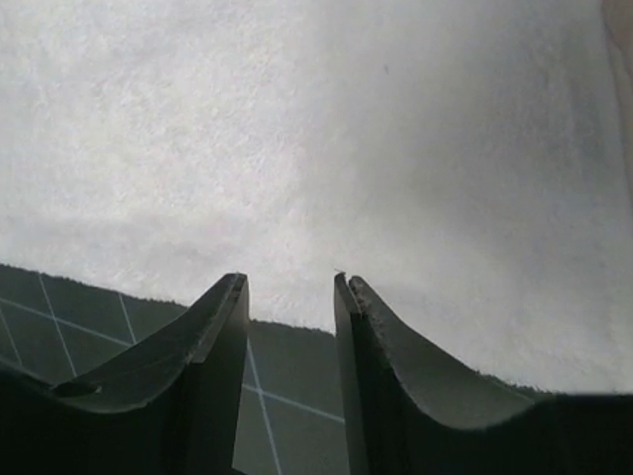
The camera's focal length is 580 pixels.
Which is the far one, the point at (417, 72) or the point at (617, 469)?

The point at (417, 72)

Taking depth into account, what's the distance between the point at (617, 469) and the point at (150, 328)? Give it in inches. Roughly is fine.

14 in

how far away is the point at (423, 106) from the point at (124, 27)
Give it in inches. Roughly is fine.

5 in

